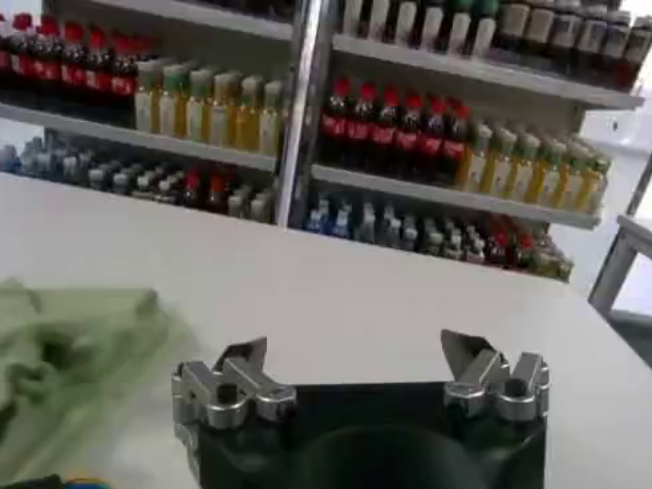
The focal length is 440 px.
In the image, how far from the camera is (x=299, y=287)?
0.484m

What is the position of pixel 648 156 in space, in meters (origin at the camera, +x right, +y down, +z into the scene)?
(1.333, -0.365, 1.746)

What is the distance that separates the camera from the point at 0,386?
0.277 metres

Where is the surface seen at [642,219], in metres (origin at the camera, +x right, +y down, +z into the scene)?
(0.853, -0.066, 1.139)

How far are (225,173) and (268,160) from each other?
0.852 feet

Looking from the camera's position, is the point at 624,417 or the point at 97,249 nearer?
the point at 624,417

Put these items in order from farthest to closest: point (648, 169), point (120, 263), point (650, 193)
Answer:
point (650, 193) → point (648, 169) → point (120, 263)

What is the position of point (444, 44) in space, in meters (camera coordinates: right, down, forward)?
(0.334, -0.563, 1.231)

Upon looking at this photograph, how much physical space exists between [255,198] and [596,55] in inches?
42.71

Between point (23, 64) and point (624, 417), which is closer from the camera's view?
point (624, 417)

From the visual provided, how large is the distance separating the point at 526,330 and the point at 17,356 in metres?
0.465

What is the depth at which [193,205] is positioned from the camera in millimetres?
1384

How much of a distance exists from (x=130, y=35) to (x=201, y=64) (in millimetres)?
258

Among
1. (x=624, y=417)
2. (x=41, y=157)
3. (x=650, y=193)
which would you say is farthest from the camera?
(x=650, y=193)

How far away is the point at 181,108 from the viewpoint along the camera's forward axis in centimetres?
130.7

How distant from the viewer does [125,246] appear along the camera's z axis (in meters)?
0.505

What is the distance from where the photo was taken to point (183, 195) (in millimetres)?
1383

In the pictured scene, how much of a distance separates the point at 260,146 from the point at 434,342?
1.012 m

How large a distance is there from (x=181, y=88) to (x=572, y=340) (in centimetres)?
122.2

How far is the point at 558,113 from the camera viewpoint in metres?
1.540

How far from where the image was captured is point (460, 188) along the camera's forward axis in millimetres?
1321

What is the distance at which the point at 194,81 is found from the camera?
1.276 m
